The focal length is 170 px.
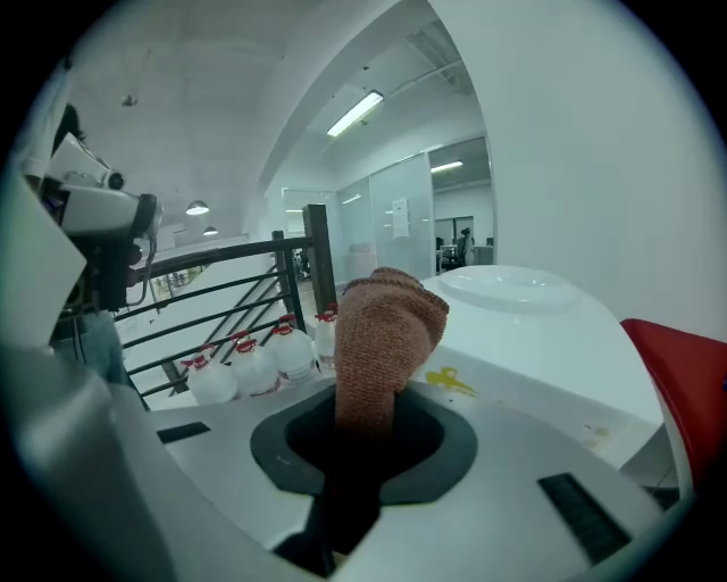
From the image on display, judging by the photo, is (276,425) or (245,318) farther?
(245,318)

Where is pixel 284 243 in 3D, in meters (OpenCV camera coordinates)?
(-0.584, -0.334, 1.126)

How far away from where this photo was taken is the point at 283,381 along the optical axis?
93.5cm

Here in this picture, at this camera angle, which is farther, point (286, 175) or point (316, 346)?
point (286, 175)

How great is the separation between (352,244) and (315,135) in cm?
245.5

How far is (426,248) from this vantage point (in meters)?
2.665

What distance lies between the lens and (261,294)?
221.4cm

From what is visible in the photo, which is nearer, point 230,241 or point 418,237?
point 418,237

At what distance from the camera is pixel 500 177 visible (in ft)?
4.925

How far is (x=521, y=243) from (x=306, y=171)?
4233mm

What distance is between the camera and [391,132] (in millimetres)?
2381

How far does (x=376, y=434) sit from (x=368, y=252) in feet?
12.249

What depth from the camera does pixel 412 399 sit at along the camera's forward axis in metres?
0.072

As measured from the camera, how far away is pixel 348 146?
3.083 metres

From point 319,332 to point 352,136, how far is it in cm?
370.2

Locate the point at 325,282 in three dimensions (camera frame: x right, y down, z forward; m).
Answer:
(-0.343, -0.070, 1.395)

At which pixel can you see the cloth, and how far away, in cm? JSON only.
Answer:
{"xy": [384, 333], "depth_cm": 7.4}

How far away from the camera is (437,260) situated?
10.128 ft
